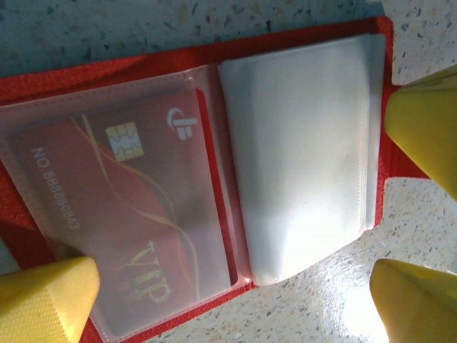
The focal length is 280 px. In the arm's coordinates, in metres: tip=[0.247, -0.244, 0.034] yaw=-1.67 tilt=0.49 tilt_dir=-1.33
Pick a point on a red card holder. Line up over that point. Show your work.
Red card holder: pixel (21, 236)
Spot straight below the gripper: (210, 244)
Gap right in the picture ≈ -0.058 m
Gap up in the picture ≈ 0.018 m
Picture right, in the arm's axes = (cos(yaw), sin(yaw)) = (cos(-1.67), sin(-1.67)) = (-0.099, -0.995)
Picture up, in the arm's axes = (-sin(yaw), cos(yaw)) = (0.995, -0.099)
Move = gap right × picture right + gap up × picture up = -0.058 × (-0.099, -0.995) + 0.018 × (0.995, -0.099) = (0.024, 0.056) m
Target = tip + move = (0.247, -0.244) + (0.024, 0.056) = (0.271, -0.188) m
Length of the move = √(0.024² + 0.056²) = 0.061 m
Lined up before the move (within 0.02 m)? 0.061 ≥ 0.02, so no
